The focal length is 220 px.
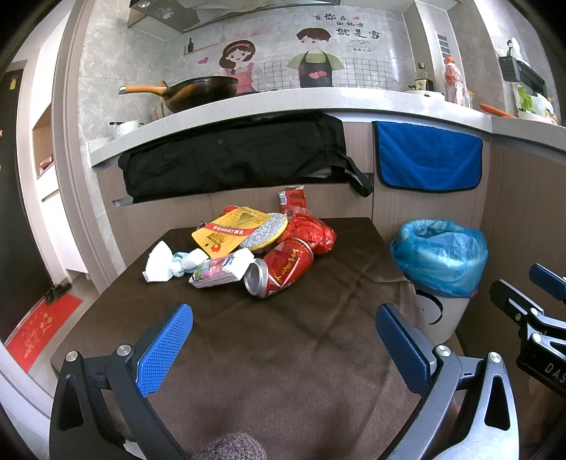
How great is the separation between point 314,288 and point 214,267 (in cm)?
15.4

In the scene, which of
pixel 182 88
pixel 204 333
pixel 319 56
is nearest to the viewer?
pixel 204 333

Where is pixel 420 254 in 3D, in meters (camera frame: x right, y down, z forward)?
(0.269, 0.031, 0.367)

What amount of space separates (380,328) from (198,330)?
0.800ft

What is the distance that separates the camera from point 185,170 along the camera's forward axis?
527 mm

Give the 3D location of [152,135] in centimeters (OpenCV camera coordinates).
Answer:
(-36.6, -29.1, 48.0)

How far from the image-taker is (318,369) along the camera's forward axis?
0.659 feet

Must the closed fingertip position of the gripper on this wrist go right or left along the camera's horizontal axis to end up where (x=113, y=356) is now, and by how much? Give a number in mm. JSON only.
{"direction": "left", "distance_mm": 66}

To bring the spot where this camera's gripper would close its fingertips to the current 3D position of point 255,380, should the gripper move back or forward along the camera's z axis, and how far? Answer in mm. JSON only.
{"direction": "forward", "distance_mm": 64}

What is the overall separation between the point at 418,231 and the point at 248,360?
49.7 cm

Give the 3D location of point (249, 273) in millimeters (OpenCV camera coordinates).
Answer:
(-50, 51, 319)

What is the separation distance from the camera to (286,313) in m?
0.282

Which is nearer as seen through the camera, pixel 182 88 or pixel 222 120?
pixel 222 120

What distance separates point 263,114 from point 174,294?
1.401 feet

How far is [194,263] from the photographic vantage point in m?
0.361

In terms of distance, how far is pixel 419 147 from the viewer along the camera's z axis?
1.407 feet

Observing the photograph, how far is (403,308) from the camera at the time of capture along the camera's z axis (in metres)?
0.256

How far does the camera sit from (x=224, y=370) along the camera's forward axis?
20.6cm

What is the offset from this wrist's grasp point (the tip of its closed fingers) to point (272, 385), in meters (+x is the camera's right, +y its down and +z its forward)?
(-0.011, 0.116, 0.057)

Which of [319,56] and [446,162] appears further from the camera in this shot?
[319,56]

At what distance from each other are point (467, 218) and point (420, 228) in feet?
0.712

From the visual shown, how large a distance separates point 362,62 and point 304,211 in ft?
2.919

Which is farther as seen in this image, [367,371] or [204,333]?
[204,333]

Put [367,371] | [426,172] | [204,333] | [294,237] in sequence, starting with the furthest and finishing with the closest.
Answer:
[426,172], [294,237], [204,333], [367,371]

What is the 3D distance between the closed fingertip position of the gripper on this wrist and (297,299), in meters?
0.184

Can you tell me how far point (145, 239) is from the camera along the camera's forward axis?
0.670m

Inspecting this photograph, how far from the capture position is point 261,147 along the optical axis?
48.7 cm
